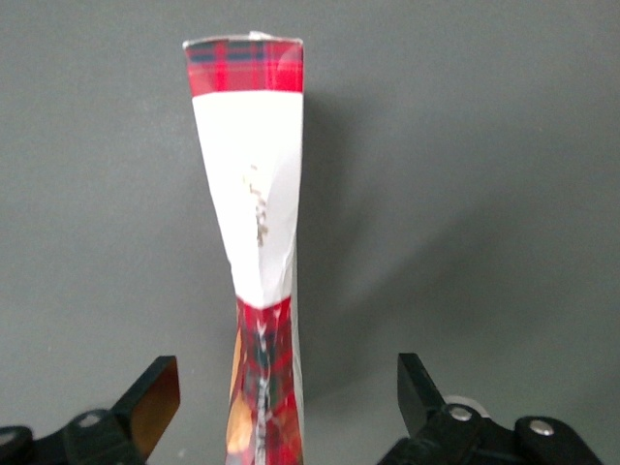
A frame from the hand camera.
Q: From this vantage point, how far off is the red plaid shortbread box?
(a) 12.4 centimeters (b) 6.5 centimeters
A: (a) 12.4 centimeters
